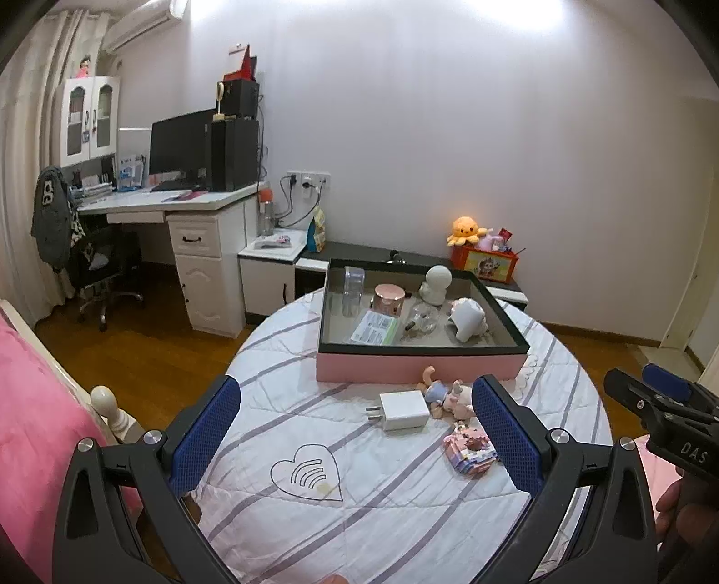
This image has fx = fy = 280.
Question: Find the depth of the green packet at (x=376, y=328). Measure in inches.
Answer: That's 14.6 in.

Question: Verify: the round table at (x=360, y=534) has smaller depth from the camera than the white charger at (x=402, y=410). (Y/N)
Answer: Y

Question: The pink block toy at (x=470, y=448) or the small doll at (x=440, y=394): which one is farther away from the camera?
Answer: The small doll is more distant.

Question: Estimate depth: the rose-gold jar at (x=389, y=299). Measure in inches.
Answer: Looks like 15.9 in.

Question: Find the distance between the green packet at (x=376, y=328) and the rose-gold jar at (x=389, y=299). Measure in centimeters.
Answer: roughly 5.3 cm

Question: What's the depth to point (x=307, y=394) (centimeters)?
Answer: It's roughly 30.0 cm from the lens.

